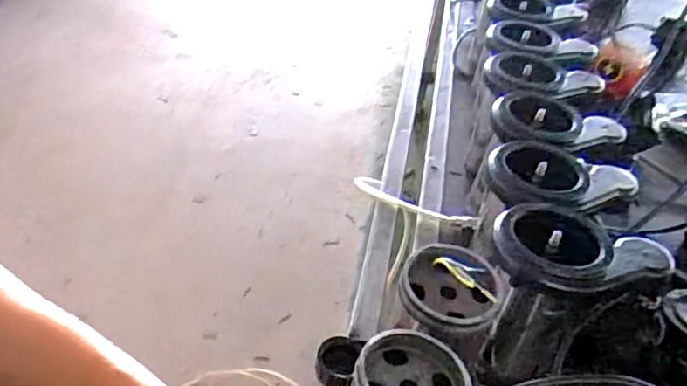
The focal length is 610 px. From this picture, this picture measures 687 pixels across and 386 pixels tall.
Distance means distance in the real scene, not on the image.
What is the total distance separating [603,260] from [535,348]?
0.13 meters

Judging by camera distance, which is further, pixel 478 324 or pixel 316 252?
pixel 316 252

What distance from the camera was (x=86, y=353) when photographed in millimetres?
346

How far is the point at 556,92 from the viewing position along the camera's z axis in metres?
0.96

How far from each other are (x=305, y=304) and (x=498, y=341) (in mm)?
1080

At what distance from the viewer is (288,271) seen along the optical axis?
1891 millimetres

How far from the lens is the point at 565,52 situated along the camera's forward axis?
1.07 m

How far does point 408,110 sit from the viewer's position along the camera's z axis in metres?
1.22

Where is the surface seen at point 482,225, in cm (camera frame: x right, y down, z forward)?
(19.2, 4.5, 90.5)

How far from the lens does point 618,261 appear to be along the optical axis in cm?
65.0

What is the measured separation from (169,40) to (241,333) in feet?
5.28

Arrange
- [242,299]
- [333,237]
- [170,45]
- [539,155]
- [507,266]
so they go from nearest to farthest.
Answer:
[507,266], [539,155], [242,299], [333,237], [170,45]

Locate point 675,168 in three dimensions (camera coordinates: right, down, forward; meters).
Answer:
(0.574, -0.044, 1.170)

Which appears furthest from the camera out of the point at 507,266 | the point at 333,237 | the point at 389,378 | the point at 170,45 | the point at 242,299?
the point at 170,45

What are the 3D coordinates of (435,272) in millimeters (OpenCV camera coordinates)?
(85, 76, 611)

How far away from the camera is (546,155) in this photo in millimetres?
780

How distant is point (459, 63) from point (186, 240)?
119.4 centimetres

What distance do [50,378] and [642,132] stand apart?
108.4 cm

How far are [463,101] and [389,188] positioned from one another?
33.8 centimetres

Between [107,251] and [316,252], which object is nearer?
[316,252]

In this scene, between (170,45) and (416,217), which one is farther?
(170,45)

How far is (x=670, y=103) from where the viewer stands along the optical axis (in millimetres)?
1228

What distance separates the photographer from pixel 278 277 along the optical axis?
6.106ft
